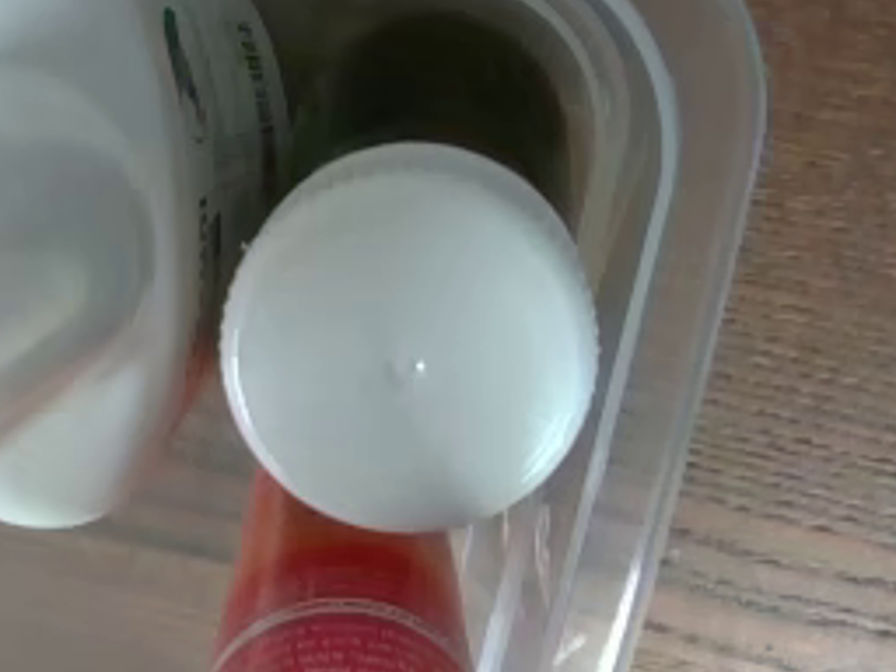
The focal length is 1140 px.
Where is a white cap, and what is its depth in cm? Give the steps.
Position in the image: (411, 337)
Edge pixels: (409, 145), (409, 530)
Size in pixels = 530 - 145 = 385 px
Actual size ≈ 3.2 cm
Depth = focal length × actual size / size in pixels = 1140 × 3.2 / 385 = 9.5 cm
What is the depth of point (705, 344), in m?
0.20
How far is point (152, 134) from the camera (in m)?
0.10
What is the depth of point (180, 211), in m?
0.11
